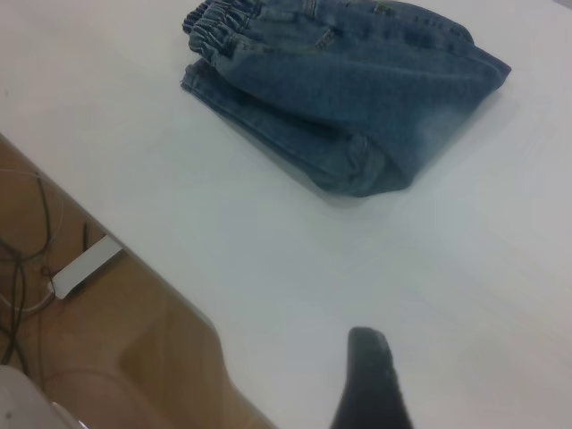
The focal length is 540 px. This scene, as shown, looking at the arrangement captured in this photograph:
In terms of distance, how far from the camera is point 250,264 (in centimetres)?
43.8

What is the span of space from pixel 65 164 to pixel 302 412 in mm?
294

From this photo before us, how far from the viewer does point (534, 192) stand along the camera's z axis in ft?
1.547

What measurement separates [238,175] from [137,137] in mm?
103

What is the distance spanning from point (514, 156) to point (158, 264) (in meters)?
0.324

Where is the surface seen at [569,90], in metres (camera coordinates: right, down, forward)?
(0.278, -0.124, 0.530)

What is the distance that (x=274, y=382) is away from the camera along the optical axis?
1.287 feet

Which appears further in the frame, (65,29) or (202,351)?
(65,29)

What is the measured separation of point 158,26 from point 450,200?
1.145 ft

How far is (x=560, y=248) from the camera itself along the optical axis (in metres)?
0.447

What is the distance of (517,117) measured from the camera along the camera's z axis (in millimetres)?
512

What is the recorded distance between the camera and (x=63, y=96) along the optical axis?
1.724ft

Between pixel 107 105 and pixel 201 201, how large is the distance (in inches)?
5.66

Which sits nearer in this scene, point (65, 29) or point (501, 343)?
point (501, 343)

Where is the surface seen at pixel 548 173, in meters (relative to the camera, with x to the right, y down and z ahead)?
(0.234, -0.040, 0.481)

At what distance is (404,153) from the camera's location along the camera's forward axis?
0.441 meters

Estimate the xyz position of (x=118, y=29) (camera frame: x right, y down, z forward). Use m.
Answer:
(-0.170, -0.197, 0.572)

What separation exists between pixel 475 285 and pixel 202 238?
8.76 inches

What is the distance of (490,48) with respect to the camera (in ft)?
1.831

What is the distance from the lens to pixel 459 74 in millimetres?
459
